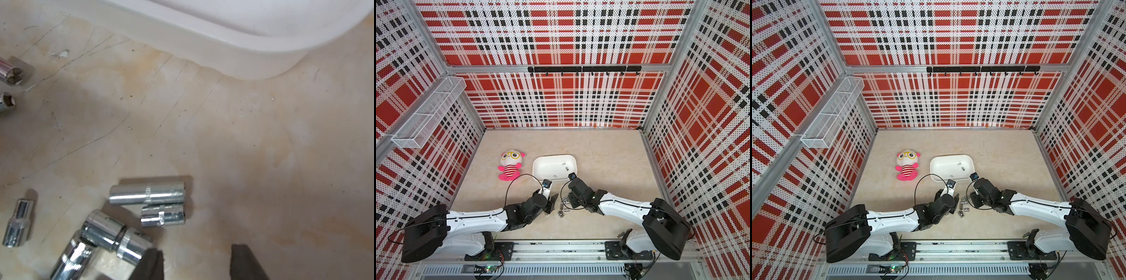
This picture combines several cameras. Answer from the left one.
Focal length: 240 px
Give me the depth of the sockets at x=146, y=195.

14.6 centimetres.

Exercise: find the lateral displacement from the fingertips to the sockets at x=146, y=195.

Left by 3.0 centimetres.

